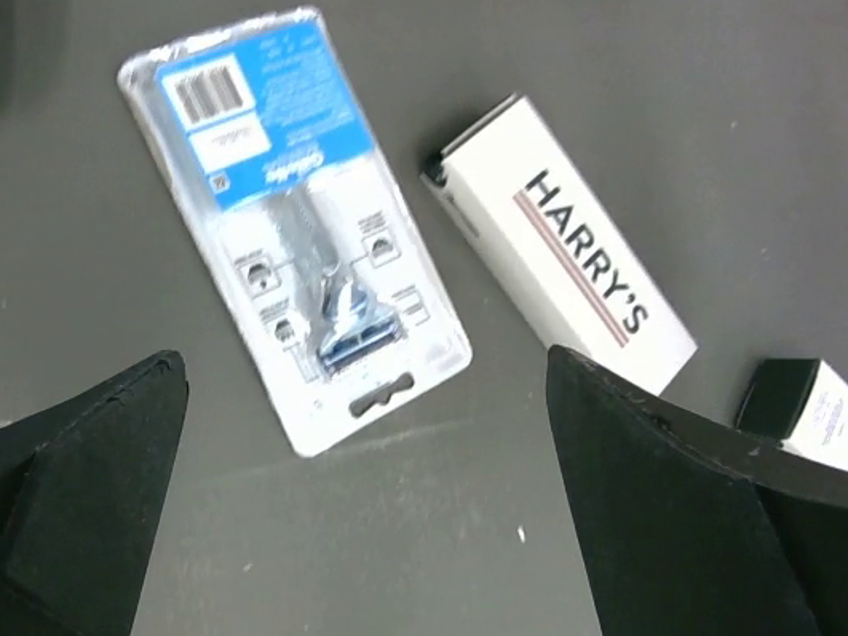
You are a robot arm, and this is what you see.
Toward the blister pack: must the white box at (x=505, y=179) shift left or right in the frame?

Left.

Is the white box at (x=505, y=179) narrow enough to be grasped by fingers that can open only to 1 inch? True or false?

False.

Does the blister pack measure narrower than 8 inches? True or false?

True.

